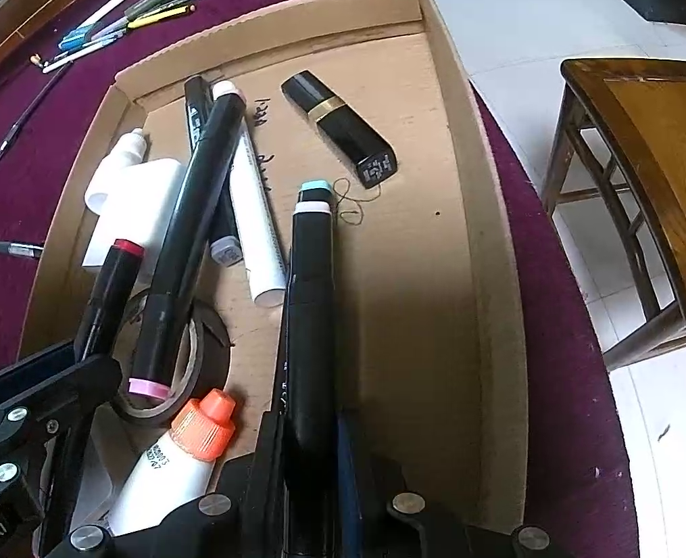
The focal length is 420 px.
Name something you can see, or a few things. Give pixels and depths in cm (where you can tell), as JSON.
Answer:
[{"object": "chair", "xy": [639, 134]}, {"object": "tape roll", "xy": [199, 350], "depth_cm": 14.3}, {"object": "teal-capped marker", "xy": [317, 189], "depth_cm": 15.2}]

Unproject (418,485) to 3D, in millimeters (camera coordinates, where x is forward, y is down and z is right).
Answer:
(123, 67, 26)

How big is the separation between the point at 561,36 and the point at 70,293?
1.633 meters

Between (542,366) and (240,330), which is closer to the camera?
(542,366)

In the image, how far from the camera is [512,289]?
103 millimetres

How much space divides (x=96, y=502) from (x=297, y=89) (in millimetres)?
204

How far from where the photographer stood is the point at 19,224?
264 millimetres

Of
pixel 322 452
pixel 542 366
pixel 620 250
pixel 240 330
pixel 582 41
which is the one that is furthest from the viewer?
pixel 582 41

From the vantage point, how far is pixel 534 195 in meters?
0.162

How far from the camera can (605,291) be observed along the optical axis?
32.50 inches

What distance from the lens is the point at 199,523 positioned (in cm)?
6.6

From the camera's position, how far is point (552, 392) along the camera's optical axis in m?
0.131

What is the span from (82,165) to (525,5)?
1.731 meters

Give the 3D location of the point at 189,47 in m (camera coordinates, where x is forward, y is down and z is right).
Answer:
(0.212, -0.143, -0.088)

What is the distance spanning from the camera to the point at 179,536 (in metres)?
0.061

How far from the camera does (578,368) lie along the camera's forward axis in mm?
132

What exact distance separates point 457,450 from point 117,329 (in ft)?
0.437

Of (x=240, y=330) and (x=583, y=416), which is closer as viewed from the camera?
(x=583, y=416)
